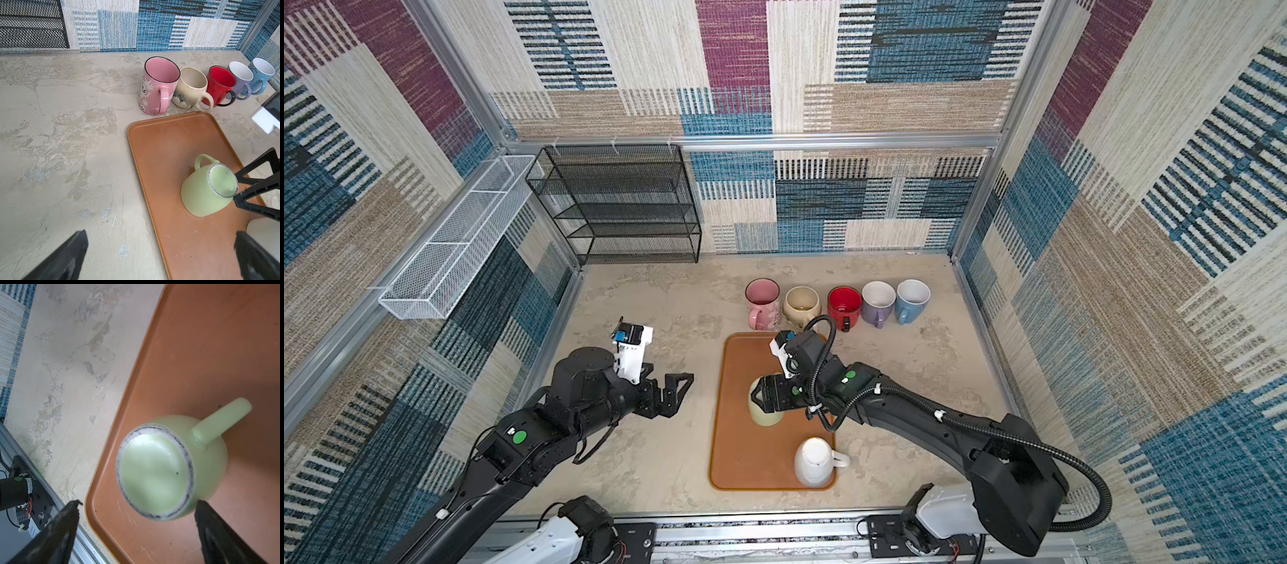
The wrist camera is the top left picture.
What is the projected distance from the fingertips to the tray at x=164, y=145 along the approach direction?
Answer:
Still 11.1 inches.
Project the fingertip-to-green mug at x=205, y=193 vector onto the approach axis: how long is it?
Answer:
Roughly 5.4 inches.
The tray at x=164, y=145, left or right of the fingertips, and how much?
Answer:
Roughly 0.5 inches right for the tray at x=164, y=145.
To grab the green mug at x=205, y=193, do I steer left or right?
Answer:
I'm going with right.
